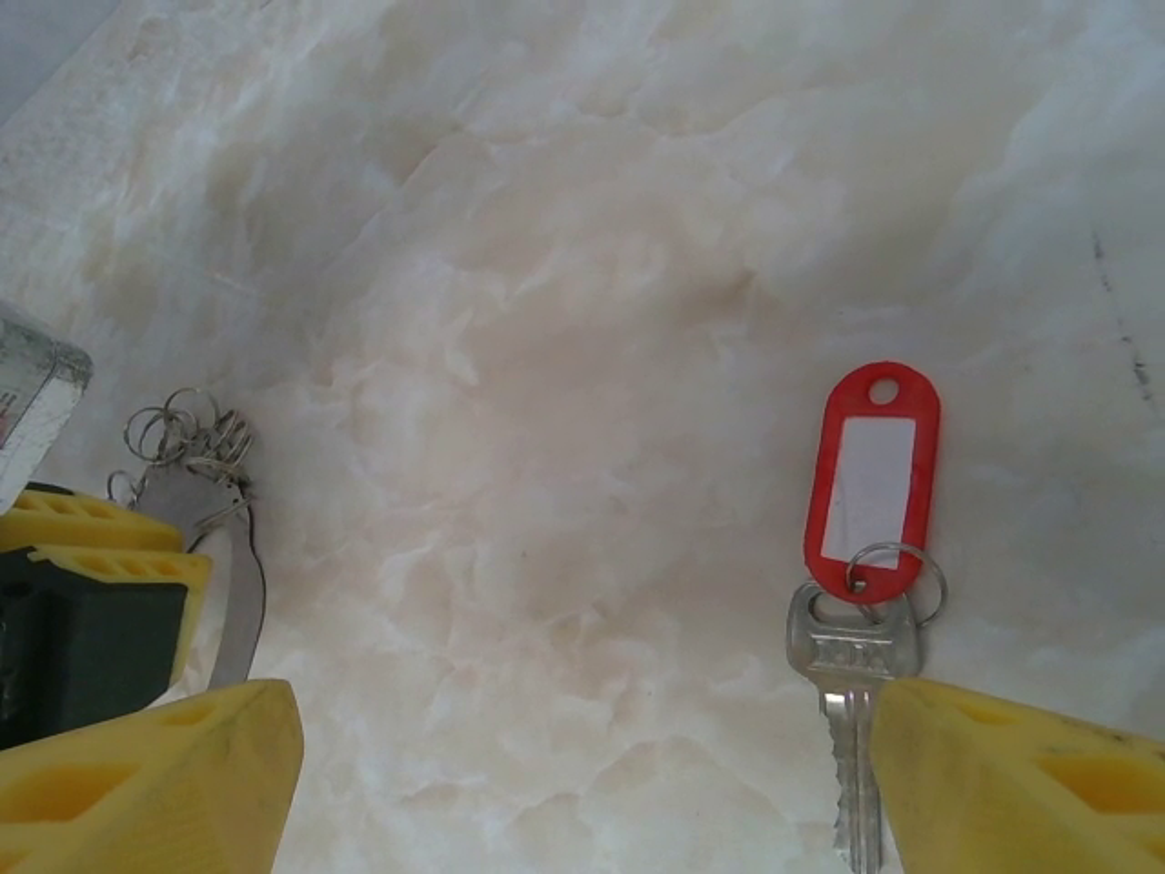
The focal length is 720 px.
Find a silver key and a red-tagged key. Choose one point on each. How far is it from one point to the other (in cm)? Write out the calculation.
Silver key: pixel (847, 656), depth ≈ 13.8 cm
Red-tagged key: pixel (883, 410), depth ≈ 14.4 cm
Gap in the image plane ≈ 4.9 cm
Depth gap = 14.4 − 13.8 = 0.6 cm
Straight-line distance = √(gap in the image plane² + depth gap²) = √(4.9² + 0.6²) = 4.9 cm
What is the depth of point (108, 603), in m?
0.18
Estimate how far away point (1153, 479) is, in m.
0.12
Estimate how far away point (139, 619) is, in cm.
19.1
